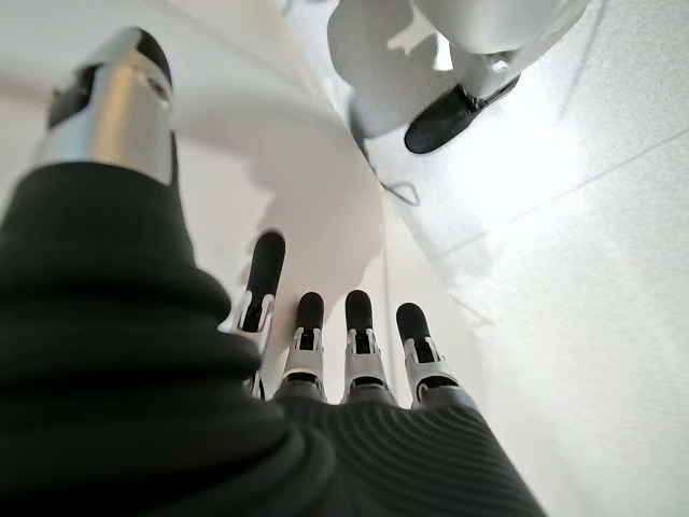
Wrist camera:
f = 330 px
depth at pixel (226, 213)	0.158 m.
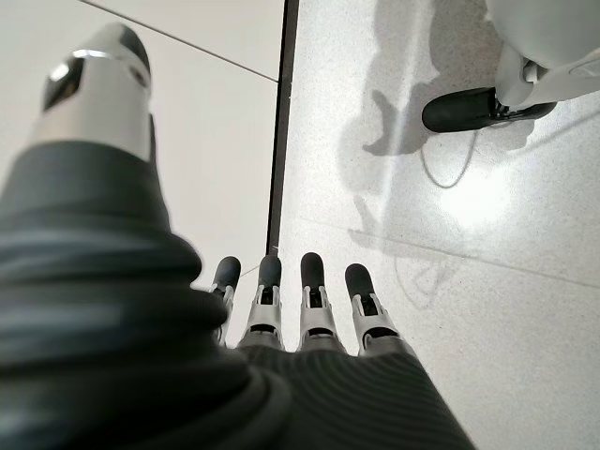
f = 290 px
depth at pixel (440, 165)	0.551 m.
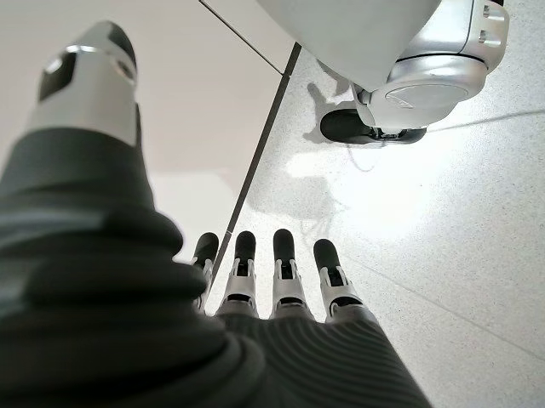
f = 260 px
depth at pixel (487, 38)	0.189 m.
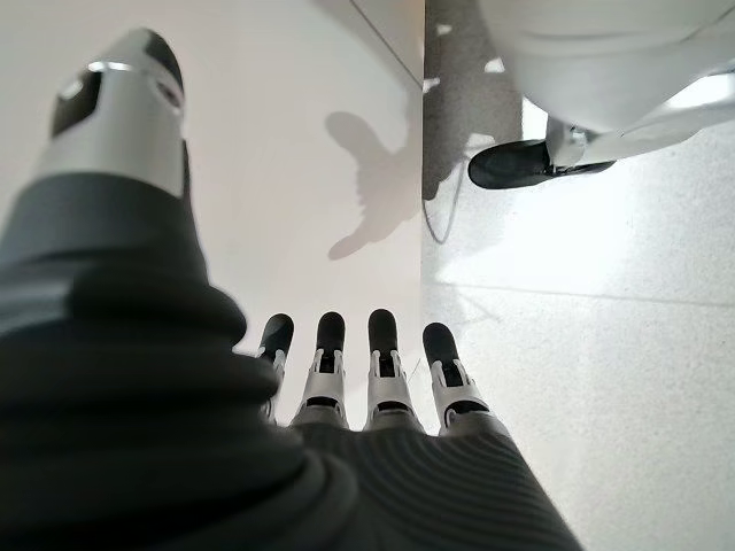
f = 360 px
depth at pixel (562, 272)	0.537 m.
